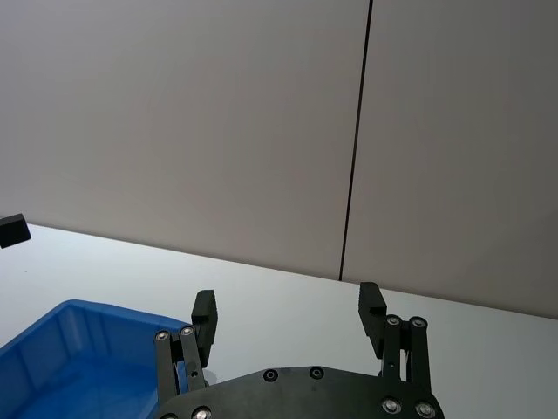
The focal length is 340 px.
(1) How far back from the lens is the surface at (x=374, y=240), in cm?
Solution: About 54.1 cm from the camera.
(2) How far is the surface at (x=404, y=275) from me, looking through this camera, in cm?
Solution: I'd estimate 54.9 cm.
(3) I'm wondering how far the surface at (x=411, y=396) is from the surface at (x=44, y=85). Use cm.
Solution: Just about 73.1 cm.
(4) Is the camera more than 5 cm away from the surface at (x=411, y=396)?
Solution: Yes
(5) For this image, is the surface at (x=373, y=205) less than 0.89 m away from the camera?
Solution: Yes
